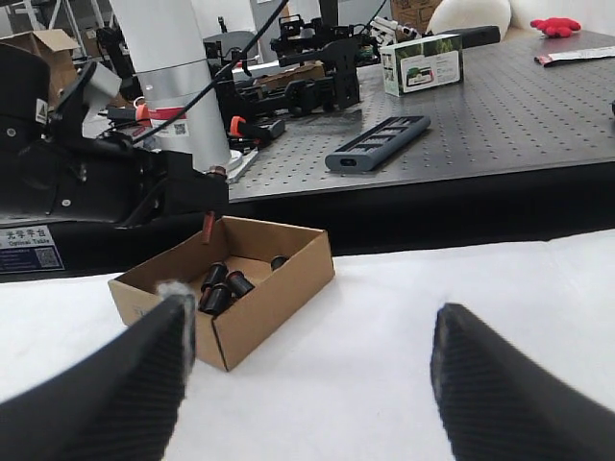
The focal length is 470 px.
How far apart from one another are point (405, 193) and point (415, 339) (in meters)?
0.199

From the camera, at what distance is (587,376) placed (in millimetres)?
296

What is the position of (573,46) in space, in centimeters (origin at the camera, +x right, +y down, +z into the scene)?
(61.6, -38.7, 112.0)

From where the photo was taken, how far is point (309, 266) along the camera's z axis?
16.85 inches

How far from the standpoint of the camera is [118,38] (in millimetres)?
1051

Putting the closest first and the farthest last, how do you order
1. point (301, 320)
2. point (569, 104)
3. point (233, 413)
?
point (233, 413) < point (301, 320) < point (569, 104)

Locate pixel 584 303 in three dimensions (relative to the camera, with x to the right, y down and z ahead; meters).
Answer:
(0.206, 0.072, 0.359)

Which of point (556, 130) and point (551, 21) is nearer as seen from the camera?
point (556, 130)

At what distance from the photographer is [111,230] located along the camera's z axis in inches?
24.07

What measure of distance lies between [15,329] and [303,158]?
0.395 m

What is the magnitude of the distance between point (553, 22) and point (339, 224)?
1162 mm

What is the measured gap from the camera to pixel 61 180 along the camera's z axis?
0.330 m

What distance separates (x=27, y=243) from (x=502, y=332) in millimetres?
615

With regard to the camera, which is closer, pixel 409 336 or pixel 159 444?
pixel 159 444

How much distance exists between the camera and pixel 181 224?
0.587 meters

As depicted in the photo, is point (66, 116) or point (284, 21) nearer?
point (66, 116)

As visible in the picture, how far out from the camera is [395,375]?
0.328m

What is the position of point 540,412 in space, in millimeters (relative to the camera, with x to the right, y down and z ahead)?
(36, 32, 74)

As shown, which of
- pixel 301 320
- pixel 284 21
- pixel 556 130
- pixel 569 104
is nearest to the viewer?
pixel 301 320

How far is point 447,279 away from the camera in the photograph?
42.4 cm

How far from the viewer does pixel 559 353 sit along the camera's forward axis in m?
0.317

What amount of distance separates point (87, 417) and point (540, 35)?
162.6cm
